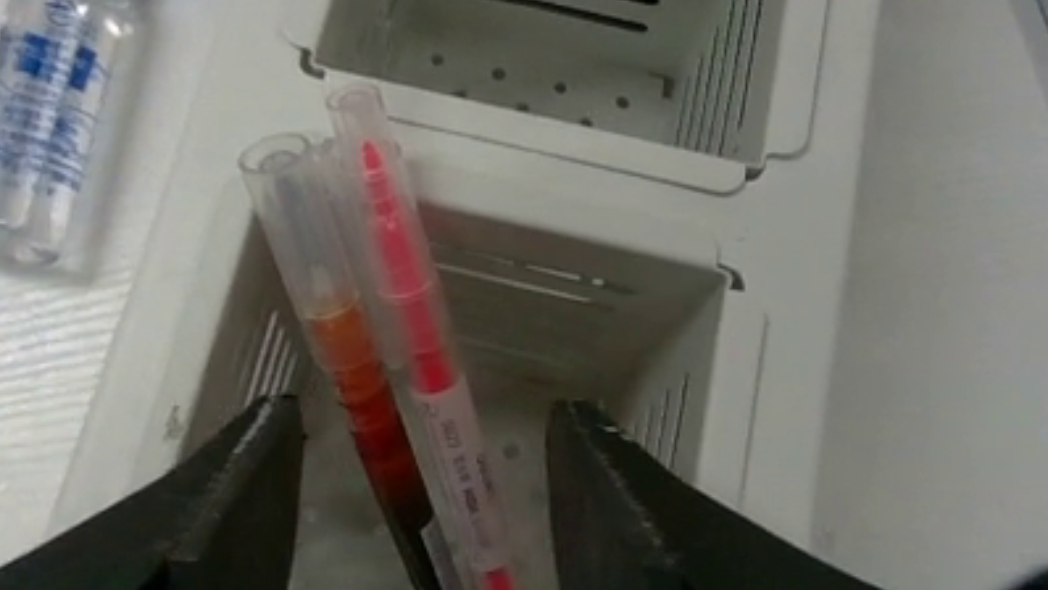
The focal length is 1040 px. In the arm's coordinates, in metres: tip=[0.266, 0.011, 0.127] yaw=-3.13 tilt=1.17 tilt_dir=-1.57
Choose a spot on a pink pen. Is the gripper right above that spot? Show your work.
Pink pen: at (396, 246)
Where the gripper would land: (419, 451)
Error right in the image ≈ -0.004 m
Error up in the image ≈ 0.025 m
Image right, in the arm's axes = (cos(yaw), sin(yaw)) = (cos(-3.13), sin(-3.13)) = (-1.000, -0.012)
Image up, in the arm's axes = (-sin(yaw), cos(yaw)) = (0.012, -1.000)
Move = error right * image right + error up * image up = -0.004 * (-1.000, -0.012) + 0.025 * (0.012, -1.000) = (0.004, -0.025) m
Goal = tip + move = (0.266, 0.011) + (0.004, -0.025) = (0.270, -0.014) m
Length of the move = sqrt(0.004^2 + (-0.025)^2) = 0.025 m
Lined up (within 0.02 m)? 0.025 >= 0.02, so no
